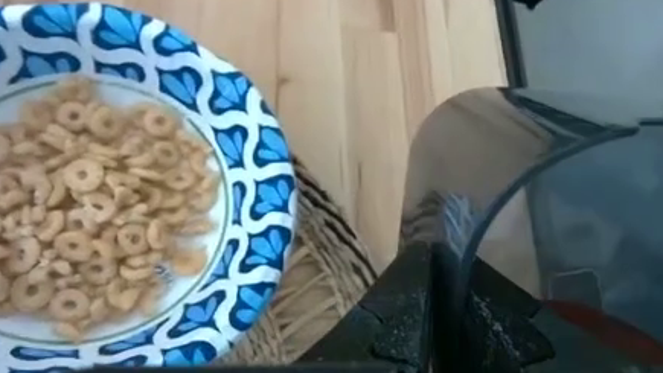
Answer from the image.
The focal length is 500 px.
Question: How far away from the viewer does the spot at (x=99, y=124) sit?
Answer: Maybe 25.5 cm.

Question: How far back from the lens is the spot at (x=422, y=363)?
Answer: 6.1 cm or so.

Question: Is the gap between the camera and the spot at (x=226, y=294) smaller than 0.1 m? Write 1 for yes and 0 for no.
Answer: 0

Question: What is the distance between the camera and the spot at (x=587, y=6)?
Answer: Close to 175.5 cm.

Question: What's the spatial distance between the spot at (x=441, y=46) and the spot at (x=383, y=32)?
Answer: About 4.8 cm apart.

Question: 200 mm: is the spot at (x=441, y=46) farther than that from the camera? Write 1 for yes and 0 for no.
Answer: 1

